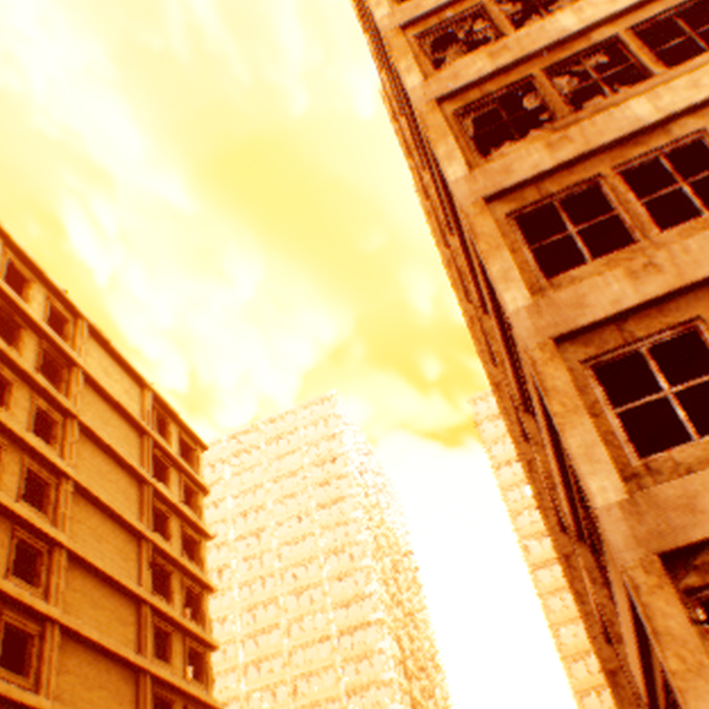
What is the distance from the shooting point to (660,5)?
12.5 m

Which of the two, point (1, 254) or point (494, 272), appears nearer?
point (494, 272)

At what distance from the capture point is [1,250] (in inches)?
1163

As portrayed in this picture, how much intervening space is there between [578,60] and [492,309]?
13.4ft

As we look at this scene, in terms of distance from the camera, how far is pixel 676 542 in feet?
21.2

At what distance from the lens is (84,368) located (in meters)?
31.0

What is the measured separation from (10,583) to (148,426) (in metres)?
13.7

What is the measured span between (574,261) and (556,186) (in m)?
1.99

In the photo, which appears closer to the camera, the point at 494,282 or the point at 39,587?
the point at 494,282

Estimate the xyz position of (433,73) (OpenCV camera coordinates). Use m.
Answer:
(1.40, -4.75, 13.87)

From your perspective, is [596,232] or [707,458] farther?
[596,232]

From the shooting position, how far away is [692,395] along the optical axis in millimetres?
10236

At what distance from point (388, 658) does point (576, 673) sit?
1661cm

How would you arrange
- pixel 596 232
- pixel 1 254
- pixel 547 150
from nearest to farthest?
pixel 547 150
pixel 596 232
pixel 1 254

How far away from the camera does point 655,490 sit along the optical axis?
22.6 ft

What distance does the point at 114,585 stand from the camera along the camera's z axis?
26.3 m

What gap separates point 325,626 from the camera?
66.9 meters

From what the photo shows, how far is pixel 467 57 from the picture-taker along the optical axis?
45.2ft

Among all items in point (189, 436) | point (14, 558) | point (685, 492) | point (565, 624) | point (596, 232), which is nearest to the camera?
point (685, 492)

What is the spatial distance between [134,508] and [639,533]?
27192 millimetres

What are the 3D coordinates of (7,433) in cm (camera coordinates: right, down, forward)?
(-1177, 286, 2454)

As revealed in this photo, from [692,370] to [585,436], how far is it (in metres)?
3.17

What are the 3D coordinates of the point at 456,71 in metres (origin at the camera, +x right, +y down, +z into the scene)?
(1.73, -4.61, 13.37)
